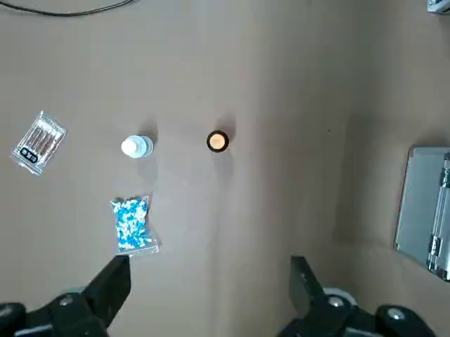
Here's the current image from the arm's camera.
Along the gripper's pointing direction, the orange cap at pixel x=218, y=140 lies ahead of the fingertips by 38 cm.
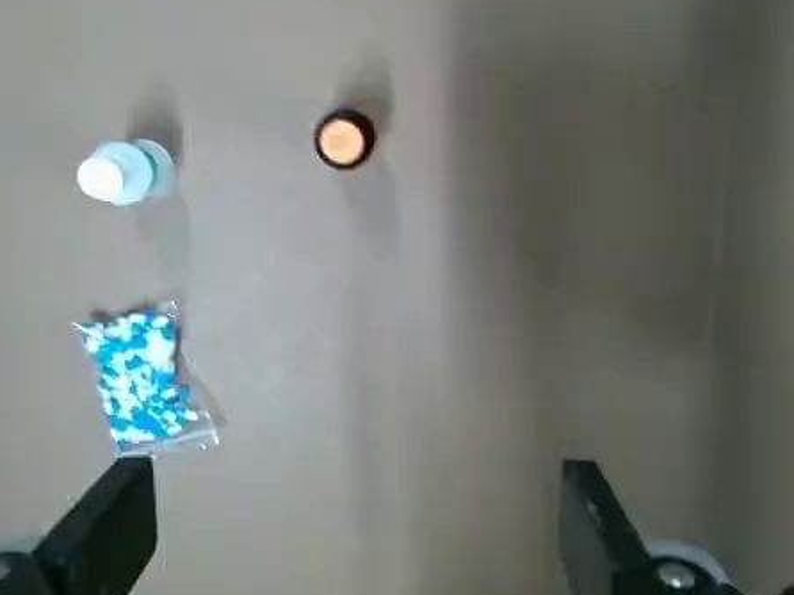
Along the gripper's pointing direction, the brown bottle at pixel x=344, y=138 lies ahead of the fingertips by 34 cm.
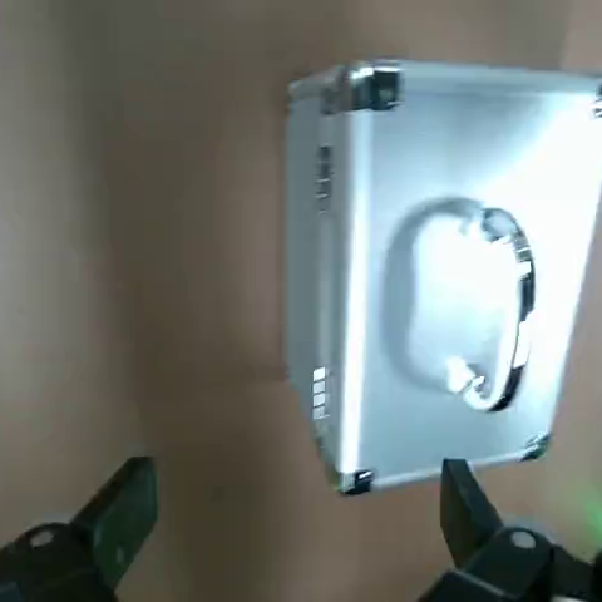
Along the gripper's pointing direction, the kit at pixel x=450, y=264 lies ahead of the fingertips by 12 cm.
